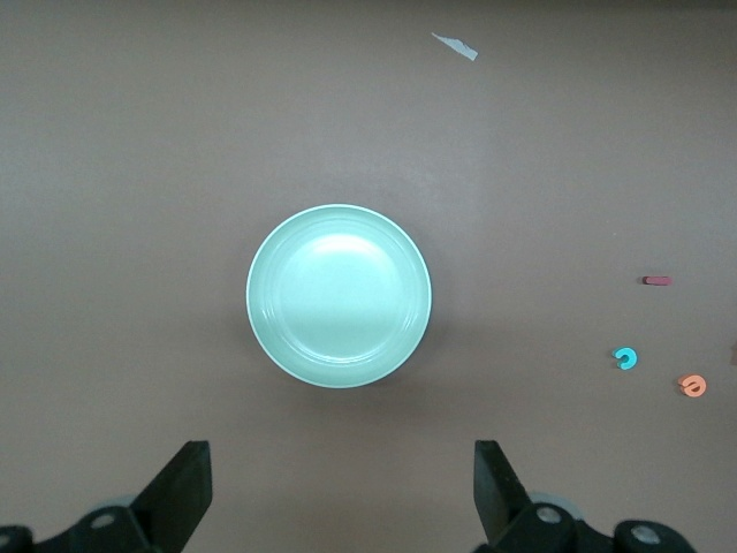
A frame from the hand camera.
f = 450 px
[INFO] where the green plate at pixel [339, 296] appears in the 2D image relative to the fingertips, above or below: above
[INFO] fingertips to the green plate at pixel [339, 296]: 0.338 m
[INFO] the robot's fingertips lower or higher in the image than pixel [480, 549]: higher
